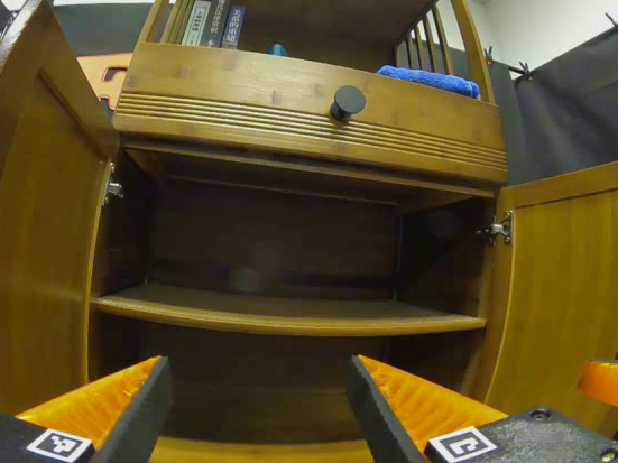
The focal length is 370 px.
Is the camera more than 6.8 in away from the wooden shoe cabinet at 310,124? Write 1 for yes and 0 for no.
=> 1
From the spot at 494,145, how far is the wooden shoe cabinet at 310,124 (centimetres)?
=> 28 cm.
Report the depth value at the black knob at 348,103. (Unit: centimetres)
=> 39 cm.
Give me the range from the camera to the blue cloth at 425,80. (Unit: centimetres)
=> 48 cm.
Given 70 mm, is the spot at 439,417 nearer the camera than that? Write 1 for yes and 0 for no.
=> 0
